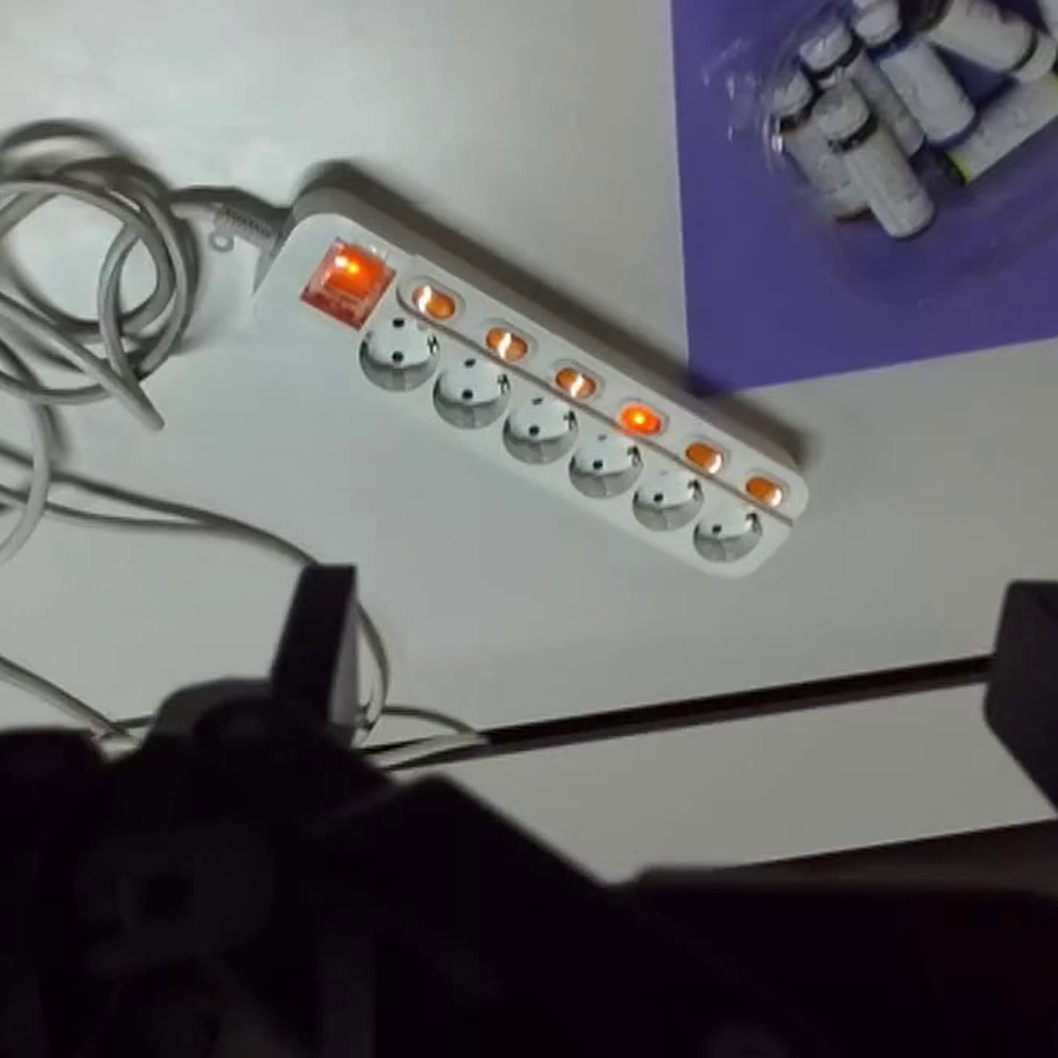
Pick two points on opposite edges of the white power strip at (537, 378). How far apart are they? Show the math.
Real size ≈ 8.2 cm
Endpoints: (488, 463), (567, 328)
Size in the image = √((567 − 488)² + (463 − 328)²) = 156 px
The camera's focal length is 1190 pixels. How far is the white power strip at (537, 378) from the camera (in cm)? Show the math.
Distance from the camera = focal length × real size / size in the image = 1190 × 8.2 / 156 = 62.6 cm
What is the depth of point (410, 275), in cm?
55.5
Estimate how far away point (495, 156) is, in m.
0.567
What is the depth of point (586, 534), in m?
0.692
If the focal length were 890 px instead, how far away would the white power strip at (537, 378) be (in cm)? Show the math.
Distance from the camera = focal length × real size / size in the image = 890 × 8.2 / 156 = 46.8 cm
